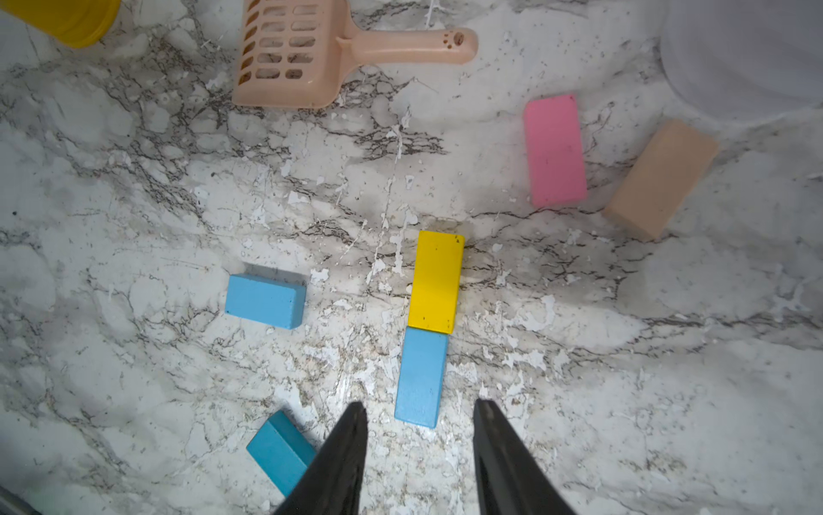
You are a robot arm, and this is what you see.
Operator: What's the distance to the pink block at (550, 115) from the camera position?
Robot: It's about 7.0 inches away.
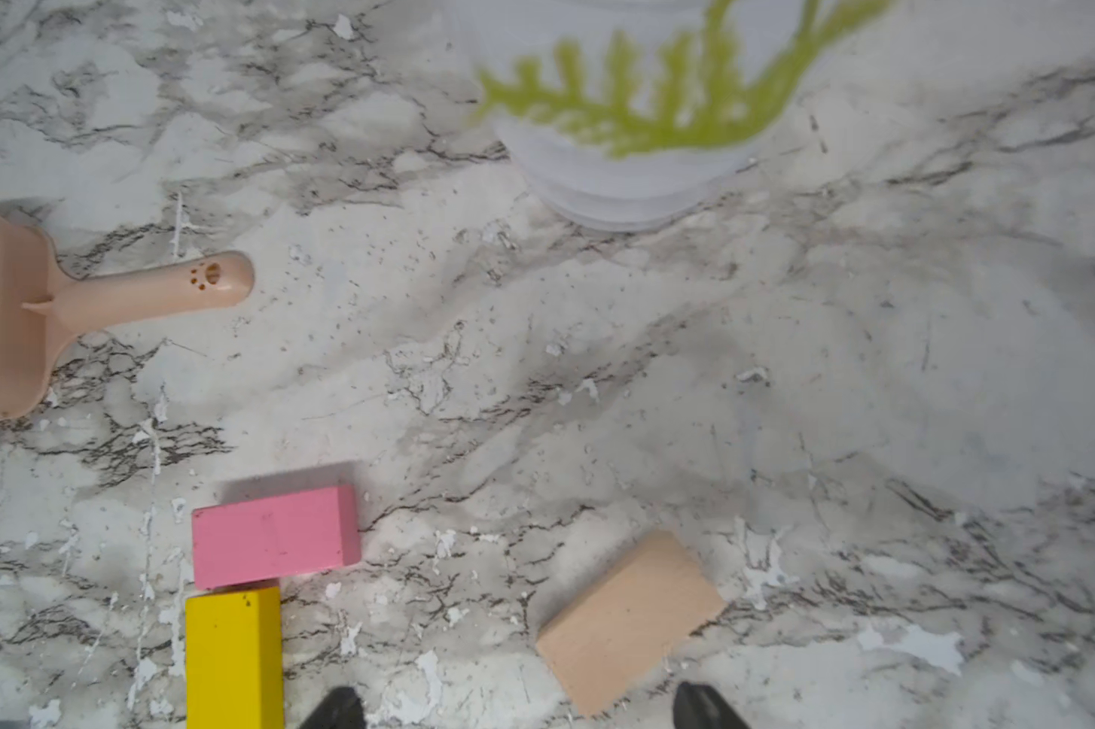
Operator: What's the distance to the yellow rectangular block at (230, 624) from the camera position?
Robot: It's about 7.4 inches away.
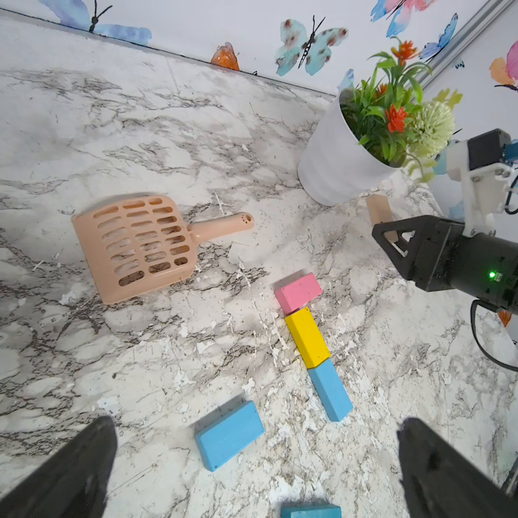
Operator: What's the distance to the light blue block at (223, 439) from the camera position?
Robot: It's about 9.9 inches away.
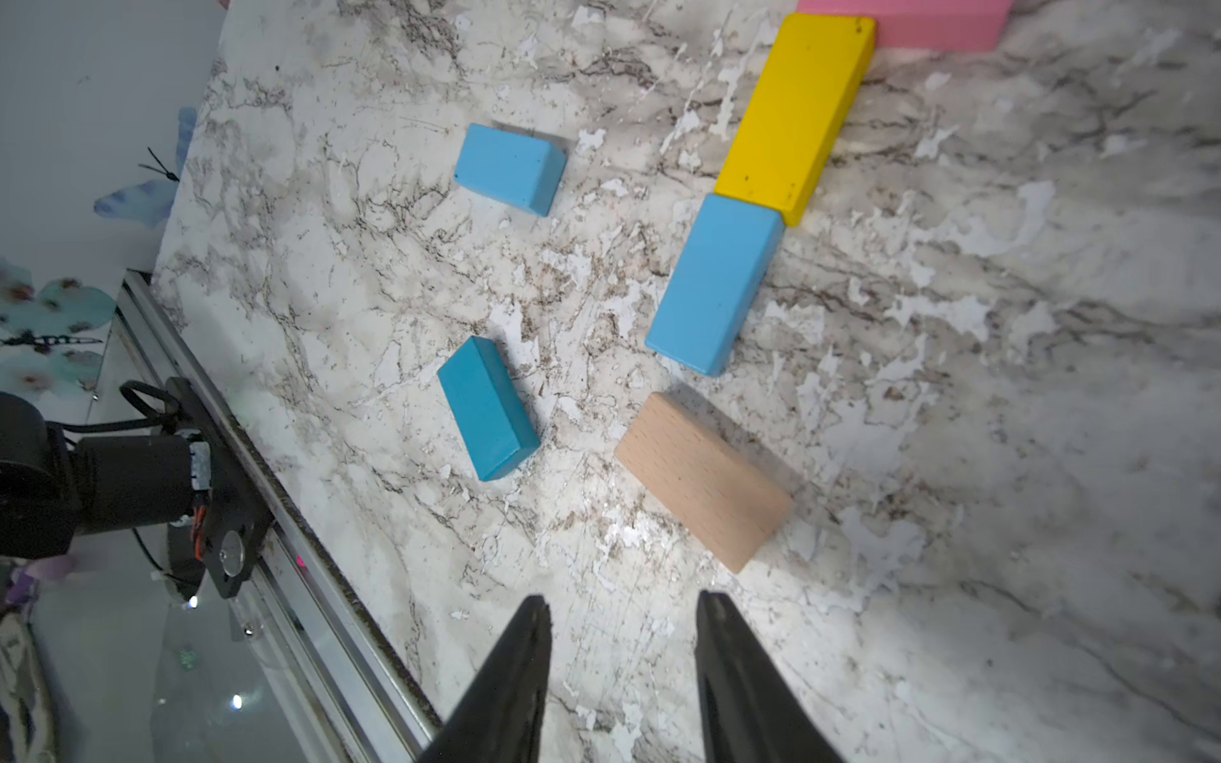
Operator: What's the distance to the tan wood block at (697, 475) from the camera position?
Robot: It's about 6.0 inches away.
